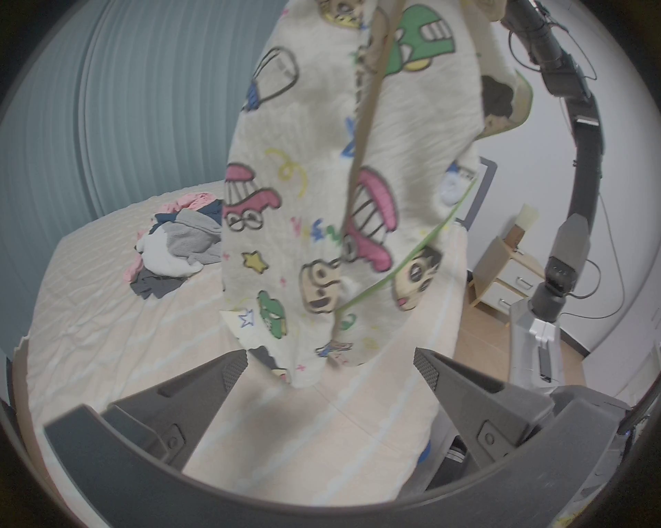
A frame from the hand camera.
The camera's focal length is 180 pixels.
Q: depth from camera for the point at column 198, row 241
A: About 39.5 cm.
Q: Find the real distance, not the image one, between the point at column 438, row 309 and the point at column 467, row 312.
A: About 83.0 cm.
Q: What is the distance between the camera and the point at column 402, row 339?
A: About 33.1 cm.
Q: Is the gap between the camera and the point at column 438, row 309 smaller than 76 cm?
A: Yes.
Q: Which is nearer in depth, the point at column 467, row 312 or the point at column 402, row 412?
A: The point at column 402, row 412.
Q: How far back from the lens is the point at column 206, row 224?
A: About 40.6 cm.
